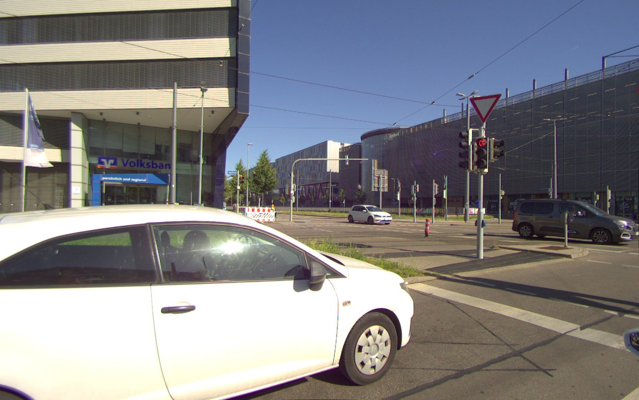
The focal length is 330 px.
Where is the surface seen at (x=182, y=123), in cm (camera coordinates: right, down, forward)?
(-1301, -708, 3061)

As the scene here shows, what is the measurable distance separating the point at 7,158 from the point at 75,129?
7.59 m

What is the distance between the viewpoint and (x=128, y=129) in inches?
1201

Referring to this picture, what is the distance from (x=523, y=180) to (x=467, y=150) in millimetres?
64229

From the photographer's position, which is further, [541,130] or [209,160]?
[541,130]

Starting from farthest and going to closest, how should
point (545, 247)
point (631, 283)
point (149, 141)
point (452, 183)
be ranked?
point (452, 183), point (149, 141), point (545, 247), point (631, 283)

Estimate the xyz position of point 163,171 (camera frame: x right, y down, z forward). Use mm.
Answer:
(-14222, -2711, 29513)

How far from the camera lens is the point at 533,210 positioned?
593 inches

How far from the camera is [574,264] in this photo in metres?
8.09

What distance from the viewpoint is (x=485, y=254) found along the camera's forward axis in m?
9.20

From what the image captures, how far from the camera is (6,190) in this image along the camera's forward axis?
2967cm

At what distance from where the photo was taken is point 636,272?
725 cm

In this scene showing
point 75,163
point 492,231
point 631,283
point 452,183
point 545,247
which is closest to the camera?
point 631,283

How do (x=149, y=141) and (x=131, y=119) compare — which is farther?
(x=149, y=141)

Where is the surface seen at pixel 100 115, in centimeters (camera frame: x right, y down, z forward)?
(-1924, -721, 2845)

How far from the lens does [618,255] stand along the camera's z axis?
9.61 m

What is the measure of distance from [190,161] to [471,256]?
1180 inches

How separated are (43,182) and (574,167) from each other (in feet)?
239

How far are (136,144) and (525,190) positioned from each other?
64.8 meters

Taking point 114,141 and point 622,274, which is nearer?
point 622,274

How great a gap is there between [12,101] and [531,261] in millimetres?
36210

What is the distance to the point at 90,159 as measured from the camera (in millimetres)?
29024

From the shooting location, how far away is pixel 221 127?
106 ft
